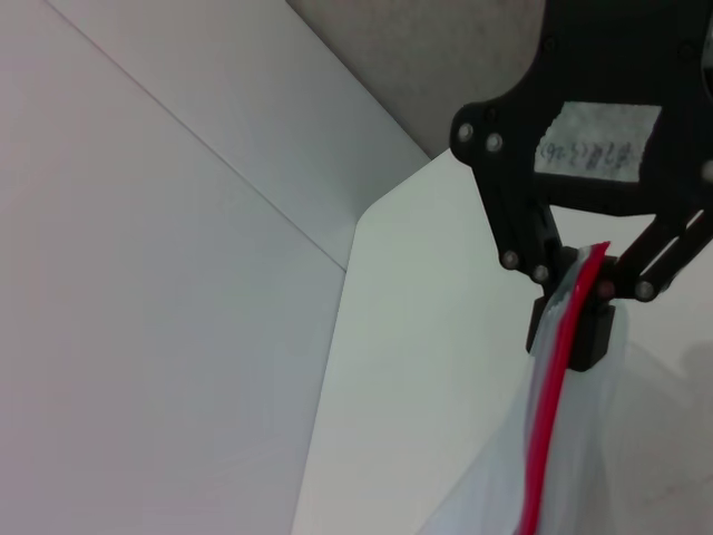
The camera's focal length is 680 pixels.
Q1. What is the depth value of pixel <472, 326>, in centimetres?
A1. about 41.2 centimetres

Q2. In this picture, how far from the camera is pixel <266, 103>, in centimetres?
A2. about 63.1 centimetres

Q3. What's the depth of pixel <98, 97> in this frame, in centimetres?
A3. about 50.3 centimetres

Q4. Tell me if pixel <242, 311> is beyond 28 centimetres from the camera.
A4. yes

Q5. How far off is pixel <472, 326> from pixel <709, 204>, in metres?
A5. about 0.302 metres

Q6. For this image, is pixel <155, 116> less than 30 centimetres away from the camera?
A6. no

